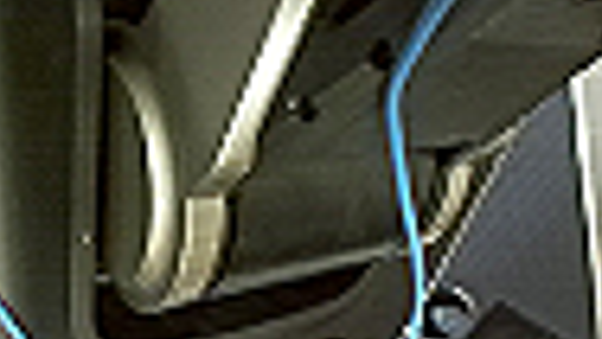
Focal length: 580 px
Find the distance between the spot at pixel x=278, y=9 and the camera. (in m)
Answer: roughly 0.177m
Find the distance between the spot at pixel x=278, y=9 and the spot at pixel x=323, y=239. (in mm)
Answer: roughly 124mm
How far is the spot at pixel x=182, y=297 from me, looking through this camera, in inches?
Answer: roughly 9.3in
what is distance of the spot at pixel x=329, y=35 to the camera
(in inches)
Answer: roughly 7.1in
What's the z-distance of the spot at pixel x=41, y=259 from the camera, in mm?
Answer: roughly 257mm
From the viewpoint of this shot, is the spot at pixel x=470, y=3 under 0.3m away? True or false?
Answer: true
